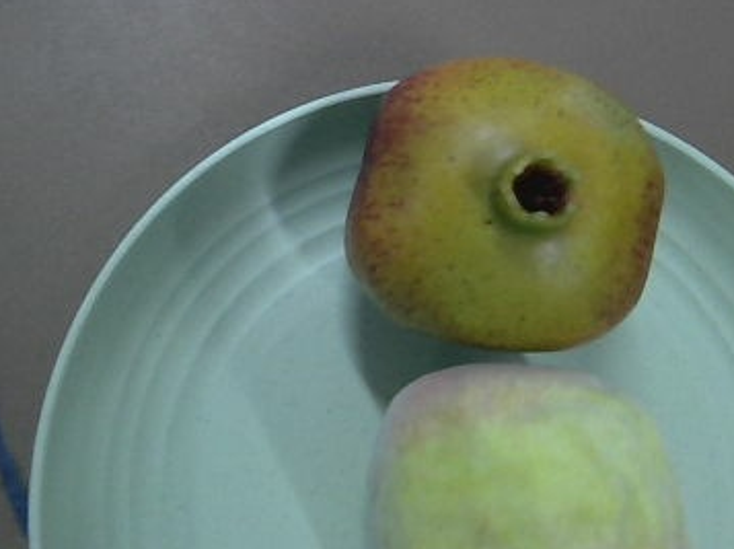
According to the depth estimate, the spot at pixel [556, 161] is 198 millimeters from the camera.
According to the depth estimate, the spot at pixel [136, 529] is 250 millimeters from the camera.
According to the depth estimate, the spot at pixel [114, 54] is 281 millimeters from the camera.
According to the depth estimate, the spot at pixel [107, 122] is 278 millimeters from the camera.
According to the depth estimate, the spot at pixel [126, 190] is 276 millimeters from the camera.
